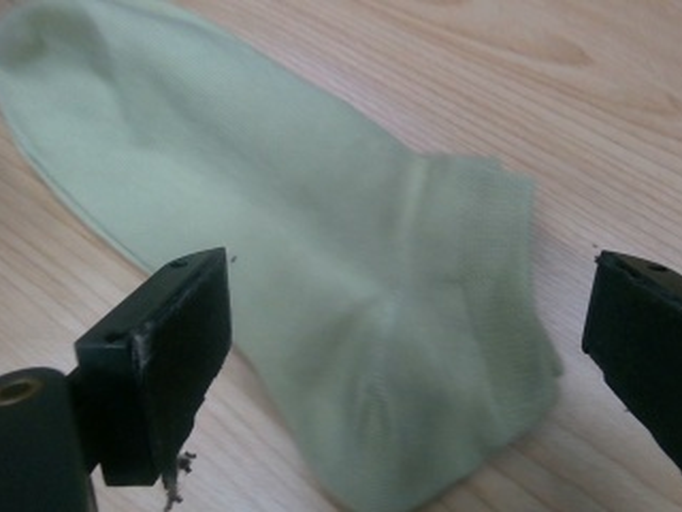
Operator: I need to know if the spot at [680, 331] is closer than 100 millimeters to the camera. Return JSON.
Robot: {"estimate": true}
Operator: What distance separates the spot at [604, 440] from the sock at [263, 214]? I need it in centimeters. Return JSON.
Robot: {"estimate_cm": 12.0}
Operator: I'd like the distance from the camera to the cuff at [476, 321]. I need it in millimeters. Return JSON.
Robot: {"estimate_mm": 137}
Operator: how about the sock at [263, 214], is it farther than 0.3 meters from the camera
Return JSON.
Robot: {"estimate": false}
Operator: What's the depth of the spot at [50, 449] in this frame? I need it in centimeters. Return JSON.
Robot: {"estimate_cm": 5.1}
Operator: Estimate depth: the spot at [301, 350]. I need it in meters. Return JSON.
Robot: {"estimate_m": 0.137}
